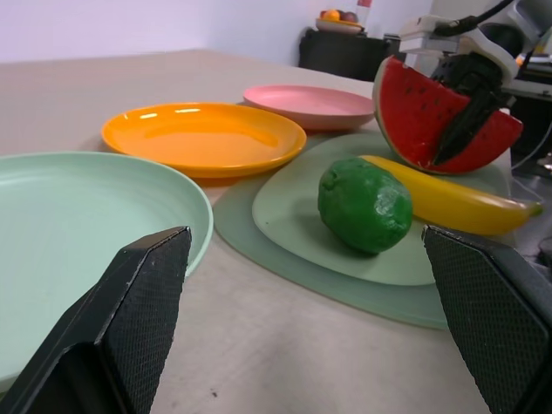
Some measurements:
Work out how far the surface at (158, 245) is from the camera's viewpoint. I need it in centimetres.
Close to 8 cm.

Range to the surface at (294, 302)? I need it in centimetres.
18 cm from the camera.

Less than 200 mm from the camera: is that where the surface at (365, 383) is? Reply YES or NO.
YES

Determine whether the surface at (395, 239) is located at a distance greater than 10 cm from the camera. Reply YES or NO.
YES

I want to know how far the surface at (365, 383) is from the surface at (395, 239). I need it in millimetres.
About 80 mm apart.

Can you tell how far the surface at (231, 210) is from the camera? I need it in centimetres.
I'd estimate 25 cm.

